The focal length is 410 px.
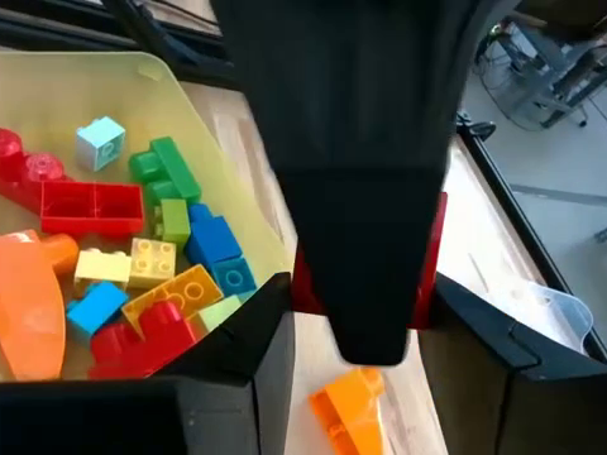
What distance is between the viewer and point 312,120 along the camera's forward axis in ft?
0.201

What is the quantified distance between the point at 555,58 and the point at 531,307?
10.995 feet

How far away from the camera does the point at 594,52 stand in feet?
9.969

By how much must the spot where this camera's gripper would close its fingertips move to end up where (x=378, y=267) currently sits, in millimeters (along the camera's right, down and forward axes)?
(-3, -11, -40)

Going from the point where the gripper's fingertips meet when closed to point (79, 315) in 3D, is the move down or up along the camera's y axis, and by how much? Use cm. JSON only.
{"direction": "down", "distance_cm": 3.5}

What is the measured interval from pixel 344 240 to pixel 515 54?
13.580 ft

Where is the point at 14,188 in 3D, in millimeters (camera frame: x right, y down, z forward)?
(-201, -27, 296)

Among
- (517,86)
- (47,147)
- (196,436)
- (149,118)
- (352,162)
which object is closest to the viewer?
(196,436)

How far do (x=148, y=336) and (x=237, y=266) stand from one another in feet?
0.307

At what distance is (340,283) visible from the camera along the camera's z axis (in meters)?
0.070

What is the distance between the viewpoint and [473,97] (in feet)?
10.680

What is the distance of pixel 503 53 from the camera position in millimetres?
3603

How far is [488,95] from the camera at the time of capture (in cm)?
345.3

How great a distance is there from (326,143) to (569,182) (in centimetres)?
381.6

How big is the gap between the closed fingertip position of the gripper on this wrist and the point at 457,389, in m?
0.037

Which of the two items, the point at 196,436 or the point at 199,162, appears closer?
the point at 196,436

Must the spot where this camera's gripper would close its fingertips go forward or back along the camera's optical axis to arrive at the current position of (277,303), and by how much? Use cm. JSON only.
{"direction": "back", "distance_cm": 2.3}

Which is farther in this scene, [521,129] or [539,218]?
[521,129]

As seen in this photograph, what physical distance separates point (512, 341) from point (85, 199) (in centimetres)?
30.1

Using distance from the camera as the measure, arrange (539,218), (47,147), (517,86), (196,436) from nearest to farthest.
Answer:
1. (196,436)
2. (47,147)
3. (539,218)
4. (517,86)

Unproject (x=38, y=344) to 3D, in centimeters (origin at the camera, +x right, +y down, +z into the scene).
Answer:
(-14.9, 6.6, 23.9)

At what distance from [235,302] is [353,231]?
252 mm

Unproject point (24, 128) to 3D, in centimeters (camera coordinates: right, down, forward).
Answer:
(-22.5, -8.0, 34.2)

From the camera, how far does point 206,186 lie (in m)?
0.373

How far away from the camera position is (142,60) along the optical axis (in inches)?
14.51

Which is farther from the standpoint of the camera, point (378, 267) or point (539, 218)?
point (539, 218)

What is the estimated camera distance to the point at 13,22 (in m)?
0.391
